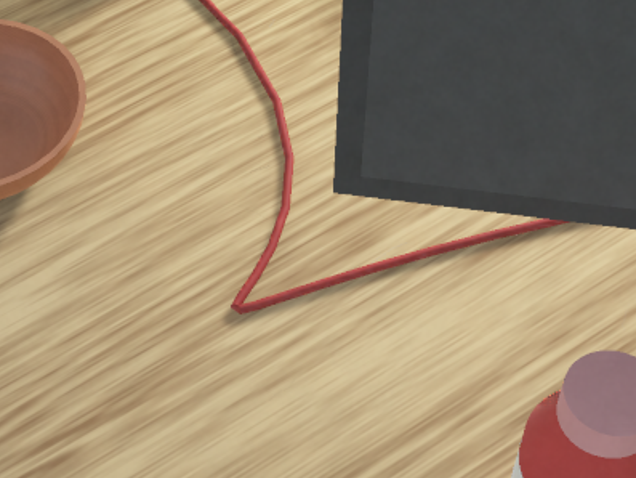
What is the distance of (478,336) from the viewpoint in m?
0.59

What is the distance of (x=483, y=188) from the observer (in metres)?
0.49

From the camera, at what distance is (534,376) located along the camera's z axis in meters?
0.58

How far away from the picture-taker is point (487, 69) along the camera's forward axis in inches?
17.49

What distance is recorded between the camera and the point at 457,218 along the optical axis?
0.62 metres

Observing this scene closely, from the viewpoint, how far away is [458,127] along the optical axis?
46.6 centimetres

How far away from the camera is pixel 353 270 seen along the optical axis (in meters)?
0.60

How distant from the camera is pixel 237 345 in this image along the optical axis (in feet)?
1.91

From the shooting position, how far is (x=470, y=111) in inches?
18.10

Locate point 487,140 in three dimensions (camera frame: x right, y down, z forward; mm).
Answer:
(53, -31, 469)
